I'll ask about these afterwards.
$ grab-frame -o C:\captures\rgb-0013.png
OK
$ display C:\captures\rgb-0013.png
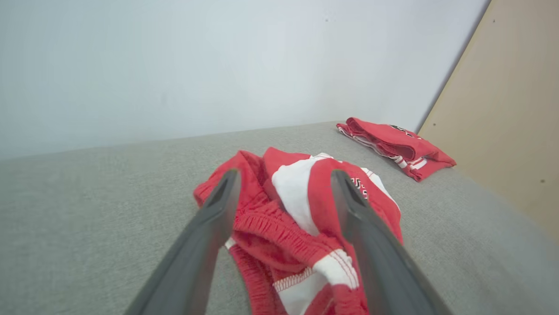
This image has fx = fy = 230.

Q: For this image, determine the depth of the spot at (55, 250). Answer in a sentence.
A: The estimated depth of the spot at (55, 250) from the camera is 6.3 inches.
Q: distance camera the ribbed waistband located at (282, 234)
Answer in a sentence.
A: Along the camera's viewing axis, the ribbed waistband located at (282, 234) is 6.5 inches out.
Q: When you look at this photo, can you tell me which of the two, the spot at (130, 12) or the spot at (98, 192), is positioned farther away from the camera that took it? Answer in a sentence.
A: Of the spot at (130, 12) and the spot at (98, 192), the more remote from the camera is the spot at (130, 12).
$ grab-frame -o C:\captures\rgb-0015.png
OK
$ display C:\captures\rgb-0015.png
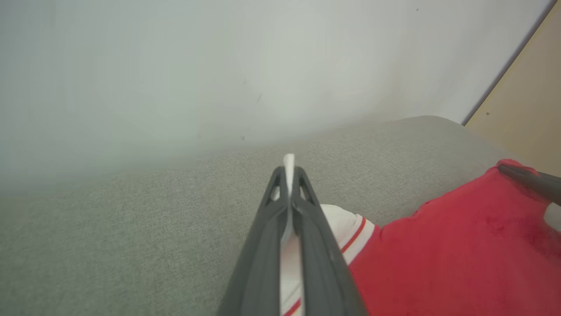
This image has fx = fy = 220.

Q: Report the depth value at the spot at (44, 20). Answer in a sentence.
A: Relative to the camera, the spot at (44, 20) sits at a depth of 8.6 inches.
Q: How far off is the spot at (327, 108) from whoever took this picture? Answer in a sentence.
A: The distance between the lens and the spot at (327, 108) is 19.6 inches.
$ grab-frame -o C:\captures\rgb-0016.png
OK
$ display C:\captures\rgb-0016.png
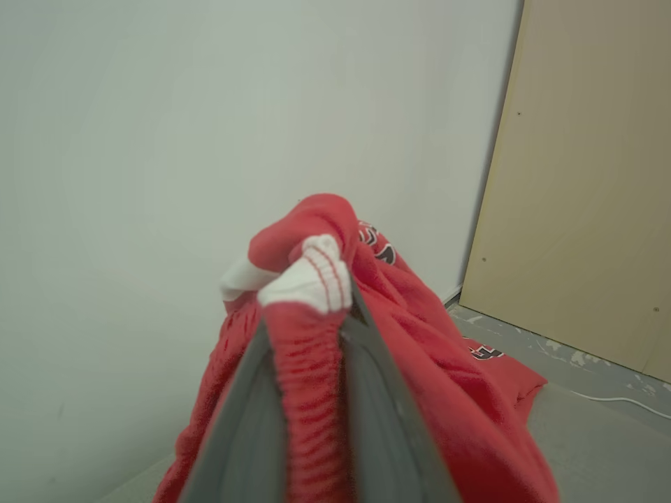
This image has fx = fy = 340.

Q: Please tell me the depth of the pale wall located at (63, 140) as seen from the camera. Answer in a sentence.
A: The distance between the lens and the pale wall located at (63, 140) is 11.6 inches.
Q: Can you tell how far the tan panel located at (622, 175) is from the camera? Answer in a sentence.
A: The camera sees the tan panel located at (622, 175) at a depth of 40.7 inches.
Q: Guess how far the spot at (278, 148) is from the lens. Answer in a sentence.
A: The range from the camera to the spot at (278, 148) is 19.7 inches.
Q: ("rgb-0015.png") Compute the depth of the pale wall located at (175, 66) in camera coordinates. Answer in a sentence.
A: The distance between the lens and the pale wall located at (175, 66) is 12.0 inches.
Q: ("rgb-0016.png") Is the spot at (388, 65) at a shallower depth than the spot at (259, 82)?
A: no
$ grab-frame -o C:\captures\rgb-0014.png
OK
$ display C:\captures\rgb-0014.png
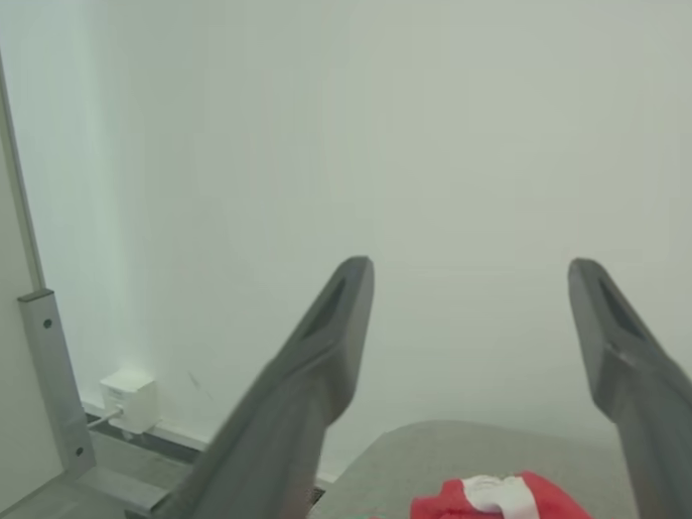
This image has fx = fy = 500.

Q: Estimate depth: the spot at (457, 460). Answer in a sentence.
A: The depth of the spot at (457, 460) is 17.2 inches.
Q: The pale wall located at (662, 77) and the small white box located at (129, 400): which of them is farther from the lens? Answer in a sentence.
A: Between the pale wall located at (662, 77) and the small white box located at (129, 400), the more distant from the lens is the small white box.
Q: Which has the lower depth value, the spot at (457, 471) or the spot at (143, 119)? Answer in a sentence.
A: Measured from the camera, the closer of the spot at (457, 471) and the spot at (143, 119) is the spot at (457, 471).
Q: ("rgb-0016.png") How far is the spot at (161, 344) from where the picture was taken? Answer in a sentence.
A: The range from the camera to the spot at (161, 344) is 17.2 inches.
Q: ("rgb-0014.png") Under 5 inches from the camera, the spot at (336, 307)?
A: yes
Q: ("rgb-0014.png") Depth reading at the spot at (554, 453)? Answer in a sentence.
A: The spot at (554, 453) has a depth from the camera of 16.7 inches.
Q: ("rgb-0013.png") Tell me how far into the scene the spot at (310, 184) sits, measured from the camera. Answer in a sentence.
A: The scene depth at the spot at (310, 184) is 6.8 inches.
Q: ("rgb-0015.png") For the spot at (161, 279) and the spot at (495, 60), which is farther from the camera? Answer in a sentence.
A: Given the spot at (161, 279) and the spot at (495, 60), the farther one from the lens is the spot at (495, 60).
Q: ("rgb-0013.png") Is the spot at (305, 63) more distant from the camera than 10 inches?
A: yes
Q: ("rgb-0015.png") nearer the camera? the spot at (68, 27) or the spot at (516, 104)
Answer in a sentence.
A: Comparing the spot at (68, 27) and the spot at (516, 104), the smaller distance from the camera belongs to the spot at (68, 27).
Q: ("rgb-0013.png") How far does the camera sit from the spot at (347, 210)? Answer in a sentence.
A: As far as I can tell, the spot at (347, 210) is 3.4 inches from the camera.
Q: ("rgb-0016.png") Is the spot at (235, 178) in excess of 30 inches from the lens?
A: no
